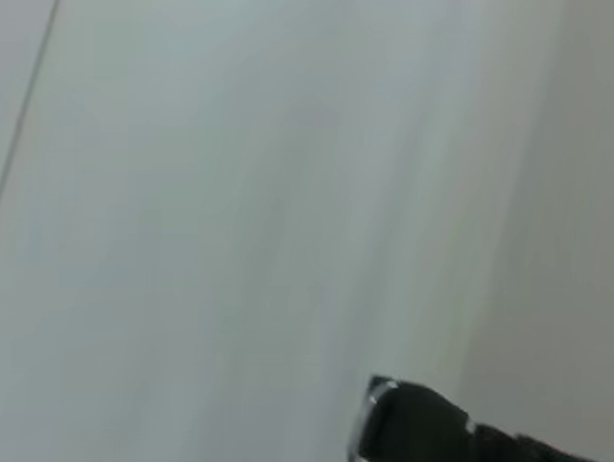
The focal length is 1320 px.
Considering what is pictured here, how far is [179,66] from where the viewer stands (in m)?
0.82

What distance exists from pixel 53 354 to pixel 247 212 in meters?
0.25

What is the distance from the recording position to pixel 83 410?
31.90 inches

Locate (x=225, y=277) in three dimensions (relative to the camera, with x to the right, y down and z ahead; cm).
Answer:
(-5.9, 3.4, 96.1)

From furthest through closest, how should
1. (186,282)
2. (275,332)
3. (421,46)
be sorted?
(421,46) > (275,332) > (186,282)

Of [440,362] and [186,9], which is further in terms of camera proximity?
[440,362]

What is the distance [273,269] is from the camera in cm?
104.1

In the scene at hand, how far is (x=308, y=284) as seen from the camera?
1122 mm

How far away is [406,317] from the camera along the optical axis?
141.6 cm

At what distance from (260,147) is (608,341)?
847mm

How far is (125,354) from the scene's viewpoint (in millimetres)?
844

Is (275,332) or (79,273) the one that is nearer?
(79,273)

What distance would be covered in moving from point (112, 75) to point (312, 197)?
1.171ft

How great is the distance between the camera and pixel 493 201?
1.64 meters

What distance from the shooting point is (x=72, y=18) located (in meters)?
0.70

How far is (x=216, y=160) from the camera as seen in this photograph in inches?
35.42

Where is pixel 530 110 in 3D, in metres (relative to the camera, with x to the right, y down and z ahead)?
(0.278, -0.152, 1.705)

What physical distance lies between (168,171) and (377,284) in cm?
49.0

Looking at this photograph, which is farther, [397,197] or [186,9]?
[397,197]

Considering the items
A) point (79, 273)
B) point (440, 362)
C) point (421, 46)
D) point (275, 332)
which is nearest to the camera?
point (79, 273)

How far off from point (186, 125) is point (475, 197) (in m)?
0.76

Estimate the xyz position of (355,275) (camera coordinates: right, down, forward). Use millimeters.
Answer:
(45, 41, 1235)

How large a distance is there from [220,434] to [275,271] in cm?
13.5
